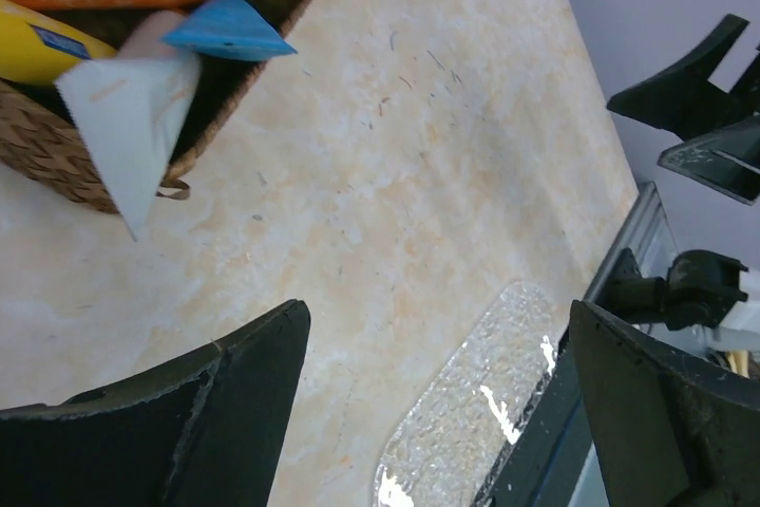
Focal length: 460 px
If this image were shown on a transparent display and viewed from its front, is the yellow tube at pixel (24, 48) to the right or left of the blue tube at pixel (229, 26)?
left
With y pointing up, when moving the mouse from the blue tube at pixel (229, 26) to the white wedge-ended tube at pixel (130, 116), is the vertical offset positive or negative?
negative
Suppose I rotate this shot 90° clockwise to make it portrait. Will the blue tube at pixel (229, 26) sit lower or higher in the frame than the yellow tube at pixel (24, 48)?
lower
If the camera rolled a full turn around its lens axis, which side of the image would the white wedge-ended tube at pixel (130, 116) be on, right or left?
left
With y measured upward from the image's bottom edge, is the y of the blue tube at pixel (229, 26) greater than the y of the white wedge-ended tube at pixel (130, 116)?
yes
